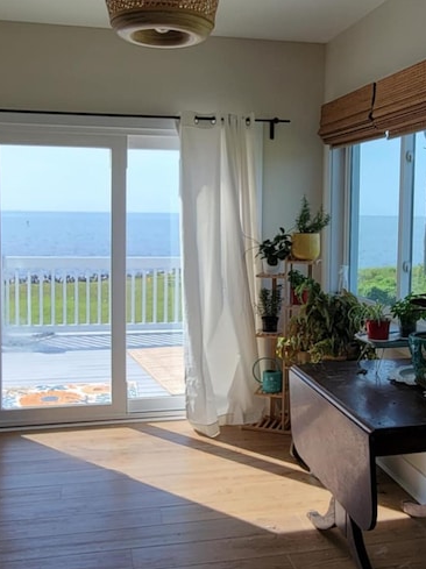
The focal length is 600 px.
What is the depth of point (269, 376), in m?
3.684
